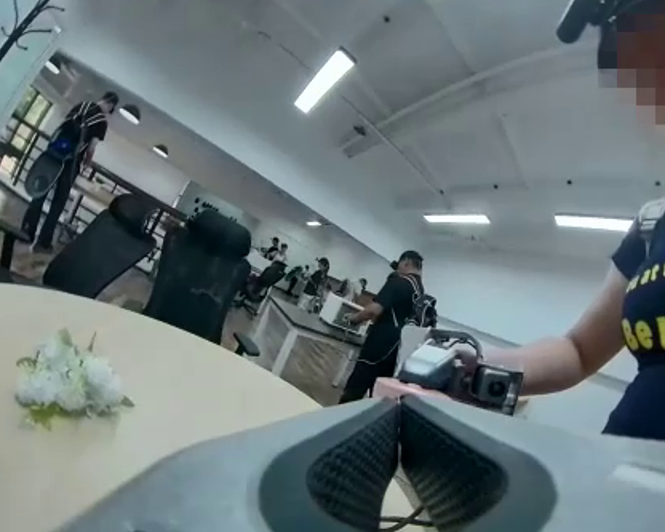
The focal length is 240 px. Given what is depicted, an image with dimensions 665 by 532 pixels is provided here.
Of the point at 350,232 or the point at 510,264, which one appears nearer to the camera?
the point at 510,264

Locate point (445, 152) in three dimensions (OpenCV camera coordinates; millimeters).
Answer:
(1526, -1665, 3006)

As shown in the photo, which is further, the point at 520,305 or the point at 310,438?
the point at 520,305

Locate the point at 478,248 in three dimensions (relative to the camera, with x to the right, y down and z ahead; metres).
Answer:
(2.850, -0.385, 4.151)

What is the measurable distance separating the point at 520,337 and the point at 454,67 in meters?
3.804

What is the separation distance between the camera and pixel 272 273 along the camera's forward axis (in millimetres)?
4064

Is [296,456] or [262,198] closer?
[296,456]

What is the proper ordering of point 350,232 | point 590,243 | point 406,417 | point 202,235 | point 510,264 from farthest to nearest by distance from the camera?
point 350,232 > point 510,264 > point 590,243 > point 202,235 > point 406,417

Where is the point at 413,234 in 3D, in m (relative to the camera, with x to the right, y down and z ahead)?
(1.847, -0.769, 5.353)

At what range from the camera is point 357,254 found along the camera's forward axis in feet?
17.647

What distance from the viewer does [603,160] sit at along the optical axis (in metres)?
1.410

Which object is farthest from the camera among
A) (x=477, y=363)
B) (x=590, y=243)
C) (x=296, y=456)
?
(x=590, y=243)

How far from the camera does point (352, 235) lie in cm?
471.2

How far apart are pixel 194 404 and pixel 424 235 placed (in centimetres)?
553.0

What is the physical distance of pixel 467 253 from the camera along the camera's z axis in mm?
4315

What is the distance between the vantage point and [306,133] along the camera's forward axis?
3.985 meters

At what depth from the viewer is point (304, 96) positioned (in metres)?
2.535

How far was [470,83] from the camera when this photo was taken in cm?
187.1

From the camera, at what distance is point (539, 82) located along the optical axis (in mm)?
1373

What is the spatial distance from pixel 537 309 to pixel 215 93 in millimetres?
6057

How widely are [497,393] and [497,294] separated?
167.73 inches

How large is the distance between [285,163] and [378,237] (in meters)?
2.291

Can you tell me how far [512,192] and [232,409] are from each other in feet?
12.483
